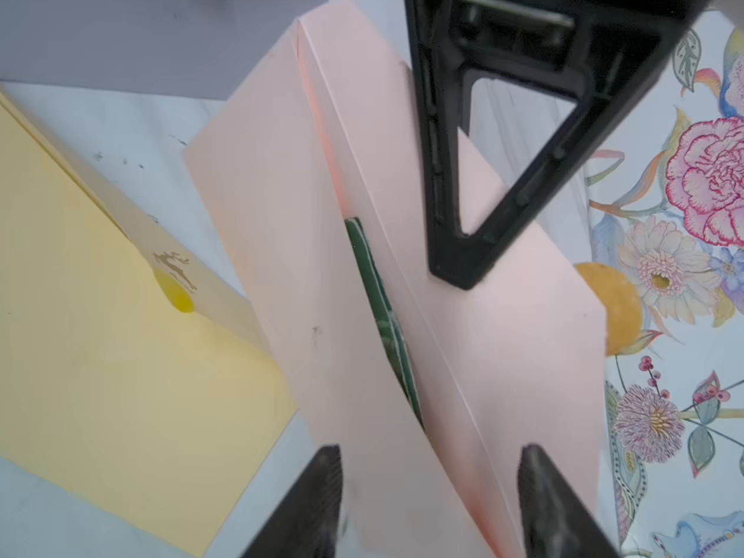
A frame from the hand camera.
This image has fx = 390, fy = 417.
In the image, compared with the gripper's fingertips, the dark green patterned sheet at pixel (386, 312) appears higher.
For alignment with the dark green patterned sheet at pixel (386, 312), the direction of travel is left.
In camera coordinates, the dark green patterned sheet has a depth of 13 cm.
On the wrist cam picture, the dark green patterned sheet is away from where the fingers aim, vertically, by 1 cm up.
